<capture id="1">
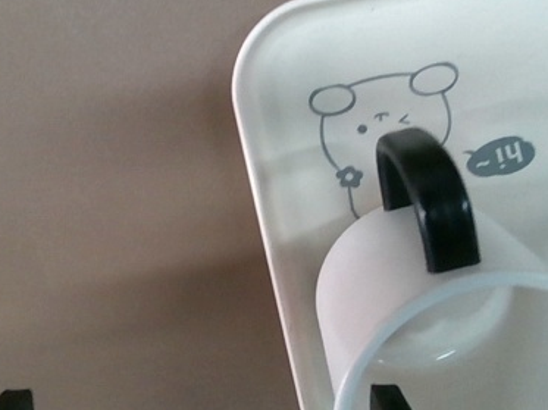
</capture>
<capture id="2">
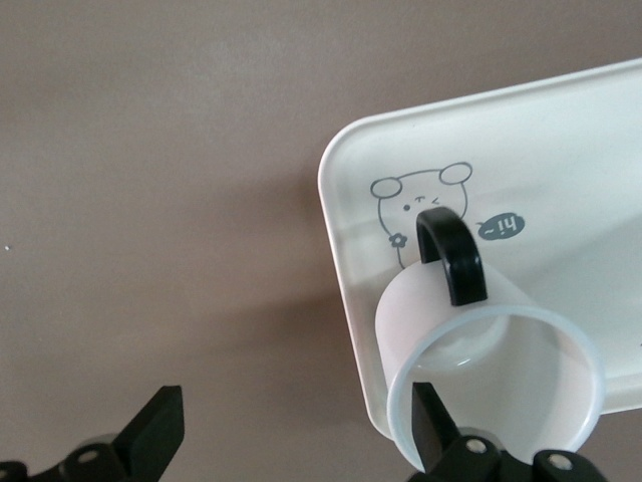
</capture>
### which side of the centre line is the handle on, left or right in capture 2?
Right.

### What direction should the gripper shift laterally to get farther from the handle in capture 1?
Left.

